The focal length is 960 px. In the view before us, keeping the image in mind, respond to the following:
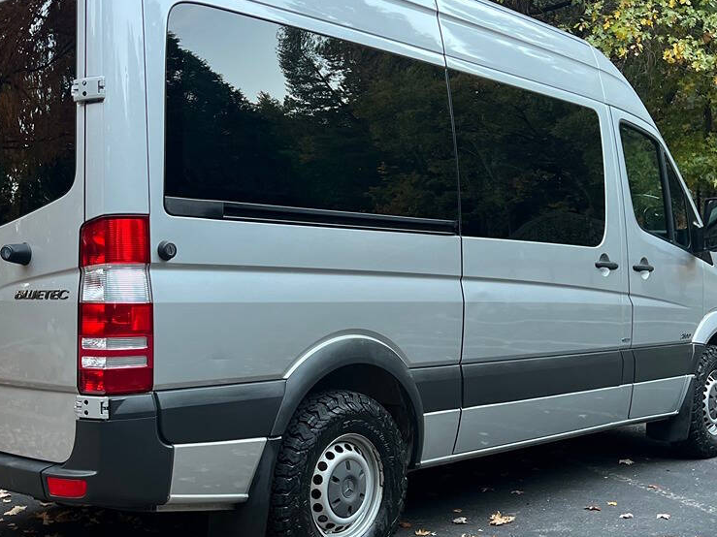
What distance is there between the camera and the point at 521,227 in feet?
17.6

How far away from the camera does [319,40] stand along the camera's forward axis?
4.33 meters

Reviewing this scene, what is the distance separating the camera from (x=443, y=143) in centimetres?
491

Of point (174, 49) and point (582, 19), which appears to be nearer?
point (174, 49)

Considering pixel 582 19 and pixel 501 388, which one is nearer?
pixel 501 388

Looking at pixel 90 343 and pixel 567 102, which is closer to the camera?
pixel 90 343

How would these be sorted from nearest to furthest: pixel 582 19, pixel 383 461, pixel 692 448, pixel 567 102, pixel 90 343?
pixel 90 343, pixel 383 461, pixel 567 102, pixel 692 448, pixel 582 19

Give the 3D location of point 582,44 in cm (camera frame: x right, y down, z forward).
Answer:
(141, -141, 624)

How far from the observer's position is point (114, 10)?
357 cm

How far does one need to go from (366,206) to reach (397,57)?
2.63 ft

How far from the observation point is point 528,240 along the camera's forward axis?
5402mm

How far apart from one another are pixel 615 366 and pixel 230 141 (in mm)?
3234

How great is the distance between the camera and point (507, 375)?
5218 millimetres

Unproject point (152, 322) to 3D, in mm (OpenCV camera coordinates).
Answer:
(-756, 198, 3487)

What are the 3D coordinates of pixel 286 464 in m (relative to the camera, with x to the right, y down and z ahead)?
(-0.30, 0.82, 3.98)

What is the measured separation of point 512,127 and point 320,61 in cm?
150

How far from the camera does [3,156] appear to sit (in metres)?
3.87

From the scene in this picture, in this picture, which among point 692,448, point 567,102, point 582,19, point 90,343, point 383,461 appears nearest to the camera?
point 90,343

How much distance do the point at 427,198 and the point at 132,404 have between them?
76.2 inches

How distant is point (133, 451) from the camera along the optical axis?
3.48 metres

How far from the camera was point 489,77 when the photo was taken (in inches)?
208

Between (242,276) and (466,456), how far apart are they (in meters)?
1.88

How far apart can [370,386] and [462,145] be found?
136 centimetres
